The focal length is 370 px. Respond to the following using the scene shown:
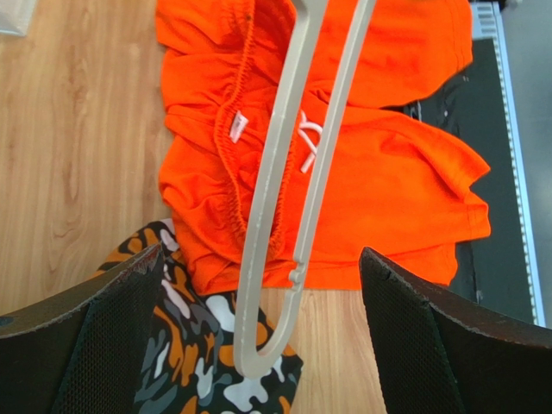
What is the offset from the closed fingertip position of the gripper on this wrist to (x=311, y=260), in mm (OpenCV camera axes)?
(43, 37, 241)

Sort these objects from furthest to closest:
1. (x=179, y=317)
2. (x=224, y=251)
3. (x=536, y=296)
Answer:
1. (x=536, y=296)
2. (x=224, y=251)
3. (x=179, y=317)

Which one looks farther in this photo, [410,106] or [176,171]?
[410,106]

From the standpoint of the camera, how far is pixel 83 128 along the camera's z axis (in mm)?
449

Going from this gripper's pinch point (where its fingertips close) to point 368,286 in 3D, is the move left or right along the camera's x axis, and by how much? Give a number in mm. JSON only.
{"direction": "right", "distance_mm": 41}

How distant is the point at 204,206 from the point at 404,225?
0.21 meters

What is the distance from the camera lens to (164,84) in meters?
0.44

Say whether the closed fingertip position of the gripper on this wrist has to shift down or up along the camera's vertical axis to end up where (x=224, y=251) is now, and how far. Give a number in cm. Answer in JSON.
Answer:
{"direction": "down", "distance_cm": 2.4}

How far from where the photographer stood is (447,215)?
403 mm

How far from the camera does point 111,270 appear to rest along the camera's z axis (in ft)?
0.38

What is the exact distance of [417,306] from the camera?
0.315 feet

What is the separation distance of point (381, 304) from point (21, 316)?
0.10m

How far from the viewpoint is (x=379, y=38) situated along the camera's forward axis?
1.427 ft

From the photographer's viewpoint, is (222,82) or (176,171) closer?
(176,171)

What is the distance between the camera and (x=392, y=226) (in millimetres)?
402

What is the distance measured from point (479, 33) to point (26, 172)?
1.889 ft

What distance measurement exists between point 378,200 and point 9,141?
44.9 centimetres

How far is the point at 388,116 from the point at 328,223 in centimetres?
14.2

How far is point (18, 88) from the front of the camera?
46.1cm

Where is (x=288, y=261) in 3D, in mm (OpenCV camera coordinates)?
(13, 58, 393)

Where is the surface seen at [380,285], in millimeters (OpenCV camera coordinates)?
(35, 26, 126)

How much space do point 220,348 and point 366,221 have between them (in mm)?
204

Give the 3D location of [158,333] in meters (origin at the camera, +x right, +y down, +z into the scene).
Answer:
(-0.081, 0.087, 0.252)

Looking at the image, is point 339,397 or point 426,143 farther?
point 426,143

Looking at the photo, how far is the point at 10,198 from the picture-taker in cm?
43.2

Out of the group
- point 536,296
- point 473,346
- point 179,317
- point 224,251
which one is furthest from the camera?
point 536,296

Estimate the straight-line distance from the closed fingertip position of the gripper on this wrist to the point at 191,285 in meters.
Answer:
0.26
